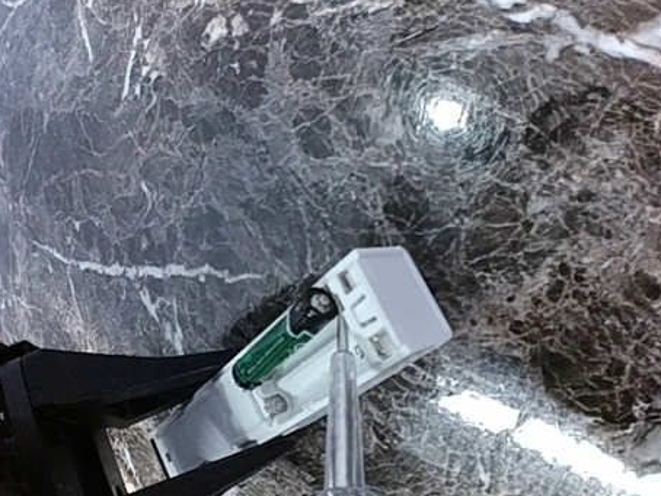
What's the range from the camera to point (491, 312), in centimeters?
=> roughly 12.2 centimetres
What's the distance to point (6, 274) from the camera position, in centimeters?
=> roughly 43.2 centimetres
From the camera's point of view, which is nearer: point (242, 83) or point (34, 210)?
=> point (242, 83)
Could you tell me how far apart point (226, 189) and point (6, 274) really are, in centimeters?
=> roughly 38.2 centimetres
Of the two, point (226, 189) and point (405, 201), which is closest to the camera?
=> point (405, 201)
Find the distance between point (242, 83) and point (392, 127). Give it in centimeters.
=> roughly 6.8 centimetres
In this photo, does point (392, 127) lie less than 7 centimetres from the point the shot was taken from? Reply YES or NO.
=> NO
